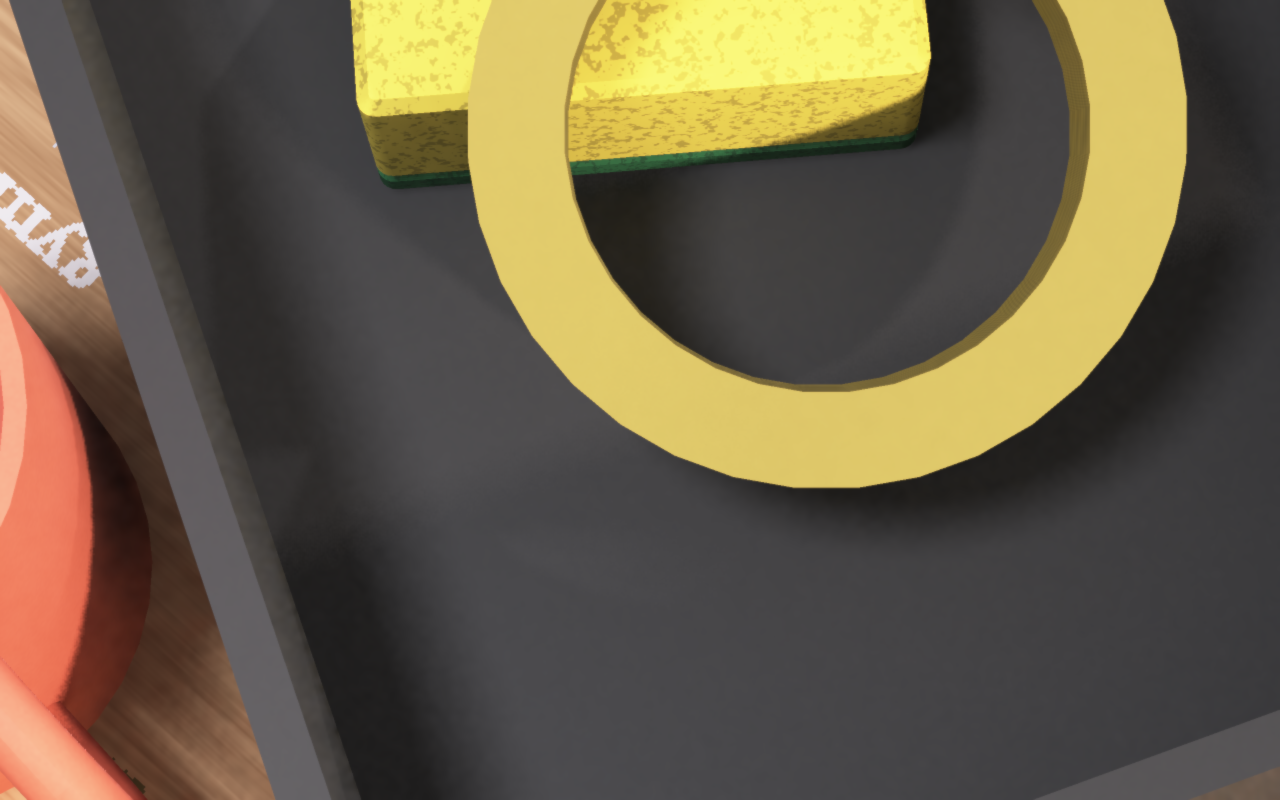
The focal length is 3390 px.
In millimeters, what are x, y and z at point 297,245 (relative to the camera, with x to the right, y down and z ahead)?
(-55, -25, 546)

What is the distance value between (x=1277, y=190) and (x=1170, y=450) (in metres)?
0.047

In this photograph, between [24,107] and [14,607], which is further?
[24,107]

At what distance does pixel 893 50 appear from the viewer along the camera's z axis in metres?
0.511

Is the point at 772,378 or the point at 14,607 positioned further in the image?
the point at 772,378

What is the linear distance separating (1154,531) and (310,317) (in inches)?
5.45

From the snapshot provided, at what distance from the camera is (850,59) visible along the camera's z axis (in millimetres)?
511

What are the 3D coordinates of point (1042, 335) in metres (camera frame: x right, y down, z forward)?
(0.058, -0.009, 0.489)

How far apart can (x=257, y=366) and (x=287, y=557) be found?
0.104ft

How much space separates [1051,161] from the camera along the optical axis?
0.547 meters

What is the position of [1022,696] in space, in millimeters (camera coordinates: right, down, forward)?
(59, 46, 526)

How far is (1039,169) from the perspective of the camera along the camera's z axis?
547 mm

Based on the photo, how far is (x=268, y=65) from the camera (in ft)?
1.818

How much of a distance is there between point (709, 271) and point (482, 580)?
0.203 feet

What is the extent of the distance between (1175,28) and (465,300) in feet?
0.407

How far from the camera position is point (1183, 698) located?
52.6cm

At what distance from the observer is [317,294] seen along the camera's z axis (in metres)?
0.544

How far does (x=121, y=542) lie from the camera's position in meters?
0.509

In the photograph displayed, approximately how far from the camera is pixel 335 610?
0.532m

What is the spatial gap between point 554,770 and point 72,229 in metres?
0.119

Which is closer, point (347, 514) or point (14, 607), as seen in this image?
point (14, 607)
